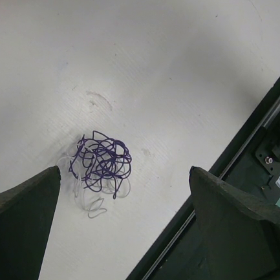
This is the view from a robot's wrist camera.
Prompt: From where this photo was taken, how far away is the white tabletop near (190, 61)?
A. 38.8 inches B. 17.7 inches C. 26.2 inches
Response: B. 17.7 inches

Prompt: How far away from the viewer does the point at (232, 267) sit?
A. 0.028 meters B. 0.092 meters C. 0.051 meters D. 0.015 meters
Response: B. 0.092 meters

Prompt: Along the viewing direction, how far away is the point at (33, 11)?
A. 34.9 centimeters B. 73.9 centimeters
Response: A. 34.9 centimeters

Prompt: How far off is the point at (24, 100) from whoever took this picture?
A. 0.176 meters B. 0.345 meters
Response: B. 0.345 meters

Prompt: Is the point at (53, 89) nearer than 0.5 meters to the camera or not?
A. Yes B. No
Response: A. Yes

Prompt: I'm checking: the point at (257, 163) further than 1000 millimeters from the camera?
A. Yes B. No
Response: B. No

